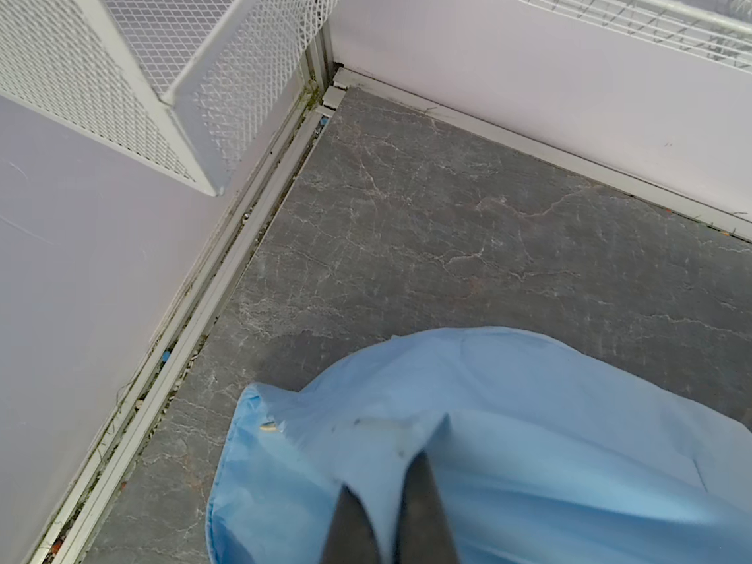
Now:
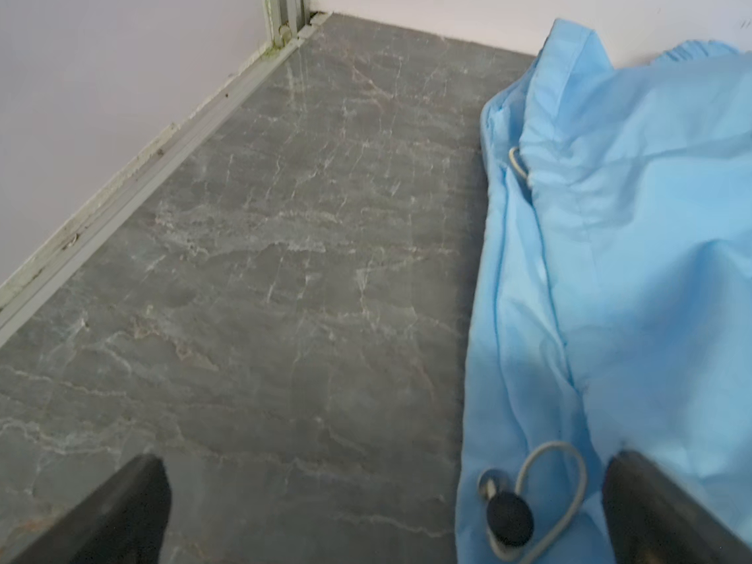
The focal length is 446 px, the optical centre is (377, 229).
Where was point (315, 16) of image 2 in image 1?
[338, 70]
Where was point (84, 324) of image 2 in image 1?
[213, 377]
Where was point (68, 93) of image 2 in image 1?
[180, 225]
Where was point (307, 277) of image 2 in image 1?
[322, 355]
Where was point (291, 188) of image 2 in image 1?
[315, 287]
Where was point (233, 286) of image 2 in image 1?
[284, 359]
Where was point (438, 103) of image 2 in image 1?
[417, 206]
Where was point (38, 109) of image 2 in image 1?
[167, 243]
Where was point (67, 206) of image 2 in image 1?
[185, 276]
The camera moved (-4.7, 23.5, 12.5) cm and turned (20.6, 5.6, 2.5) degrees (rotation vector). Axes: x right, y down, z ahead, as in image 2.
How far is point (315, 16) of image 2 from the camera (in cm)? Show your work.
In image 1: (338, 70)
Lens distortion: small, but non-square pixels can throw off triangulation
Estimated depth: about 46.2 cm
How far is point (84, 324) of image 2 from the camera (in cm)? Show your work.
In image 1: (213, 377)
Lens distortion: small, but non-square pixels can throw off triangulation
Estimated depth: about 20.7 cm
